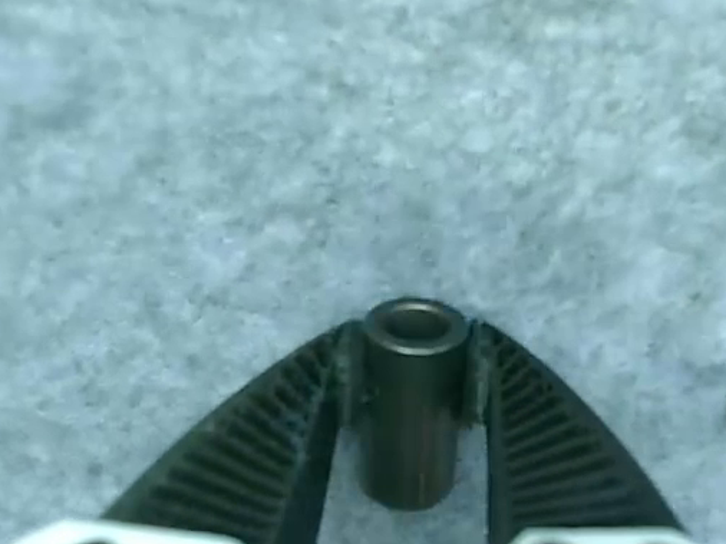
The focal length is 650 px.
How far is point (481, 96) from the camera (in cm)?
10.1
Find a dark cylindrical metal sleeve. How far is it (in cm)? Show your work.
Location: (415, 339)
Endpoints: (406, 509), (417, 299)
Span in the image = sqrt((417 - 406)^2 + (509 - 299)^2) = 210 px
Physical span ≈ 4.0 cm
Depth = focal length * physical span / span in the image = 650 * 4.0 / 210 = 12.4 cm
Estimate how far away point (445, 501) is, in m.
0.14
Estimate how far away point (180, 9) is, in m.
0.10
